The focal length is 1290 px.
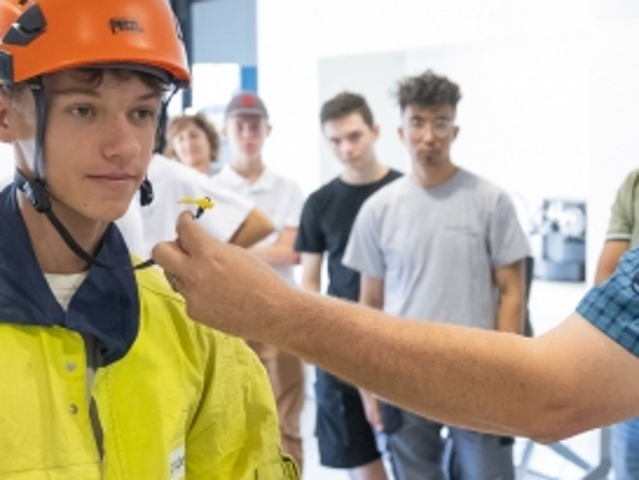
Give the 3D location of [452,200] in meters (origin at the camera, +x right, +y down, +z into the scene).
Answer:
(0.42, -0.12, 4.03)

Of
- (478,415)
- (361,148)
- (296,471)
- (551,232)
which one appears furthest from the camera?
(551,232)

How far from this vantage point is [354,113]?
4.86 meters

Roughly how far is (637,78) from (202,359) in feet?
14.5

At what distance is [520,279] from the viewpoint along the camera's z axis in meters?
4.01

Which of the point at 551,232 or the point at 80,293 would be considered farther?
the point at 551,232

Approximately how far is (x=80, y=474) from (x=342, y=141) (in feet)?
11.5

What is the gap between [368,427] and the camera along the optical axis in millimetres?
4689

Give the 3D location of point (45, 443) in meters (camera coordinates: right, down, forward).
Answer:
(-0.30, 0.22, 1.43)

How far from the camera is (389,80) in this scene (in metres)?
8.65

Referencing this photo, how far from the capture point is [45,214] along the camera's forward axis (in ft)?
5.09

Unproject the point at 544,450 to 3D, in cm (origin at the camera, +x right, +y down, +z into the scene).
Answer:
(113, 106, 642)

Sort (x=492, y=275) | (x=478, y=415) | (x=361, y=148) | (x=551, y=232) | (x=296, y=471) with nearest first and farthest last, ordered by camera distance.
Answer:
(x=478, y=415) < (x=296, y=471) < (x=492, y=275) < (x=361, y=148) < (x=551, y=232)

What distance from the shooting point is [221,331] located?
150cm

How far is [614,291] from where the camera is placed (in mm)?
1290

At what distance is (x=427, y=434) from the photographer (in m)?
3.99

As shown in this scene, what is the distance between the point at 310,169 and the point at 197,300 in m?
7.47

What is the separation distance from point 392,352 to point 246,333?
16cm

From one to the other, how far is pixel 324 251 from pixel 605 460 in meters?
1.47

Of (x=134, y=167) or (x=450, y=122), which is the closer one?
(x=134, y=167)

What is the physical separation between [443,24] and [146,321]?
20.0 feet

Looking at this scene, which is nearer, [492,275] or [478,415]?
[478,415]

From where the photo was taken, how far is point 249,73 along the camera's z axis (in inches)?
410
